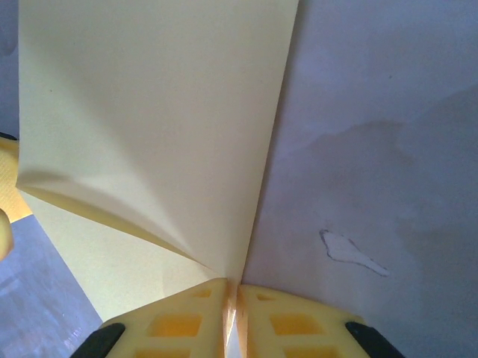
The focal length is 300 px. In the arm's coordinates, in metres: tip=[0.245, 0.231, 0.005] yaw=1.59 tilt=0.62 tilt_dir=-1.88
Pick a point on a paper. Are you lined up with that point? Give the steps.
Paper: pixel (148, 100)
Spot straight below the gripper: (241, 293)
Gap right in the picture ≈ -0.030 m
Gap up in the picture ≈ 0.059 m
Picture right, in the arm's axes = (cos(yaw), sin(yaw)) = (cos(1.59), sin(1.59)) = (-0.019, 1.000)
Picture up, in the arm's axes = (-sin(yaw), cos(yaw)) = (-1.000, -0.019)
Move = gap right · picture right + gap up · picture up = -0.030 · (-0.019, 1.000) + 0.059 · (-1.000, -0.019) = (-0.058, -0.031) m
New position = tip + move = (0.245, 0.231) + (-0.058, -0.031) = (0.187, 0.200) m
Distance to move = √((-0.058)² + (-0.031)²) = 0.066 m
Lined up (within 0.02 m)? 0.066 ≥ 0.02, so no
